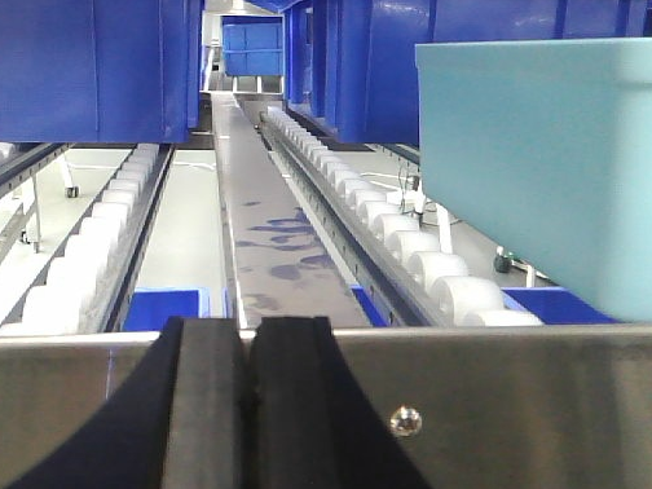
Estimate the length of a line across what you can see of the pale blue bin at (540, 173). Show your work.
Actual span ~ 10.7 cm
Endpoints: (540, 40), (540, 271)
Span in the image = 271 - 40 = 231 px
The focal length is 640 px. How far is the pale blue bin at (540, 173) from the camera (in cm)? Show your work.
Depth = focal length * actual span / span in the image = 640 * 10.7 / 231 = 29.6 cm
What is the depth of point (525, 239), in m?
0.319
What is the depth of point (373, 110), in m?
0.657
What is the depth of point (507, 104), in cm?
33.6
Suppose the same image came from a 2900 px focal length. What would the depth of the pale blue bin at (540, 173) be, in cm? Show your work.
Depth = focal length * actual span / span in the image = 2900 * 10.7 / 231 = 134.3 cm
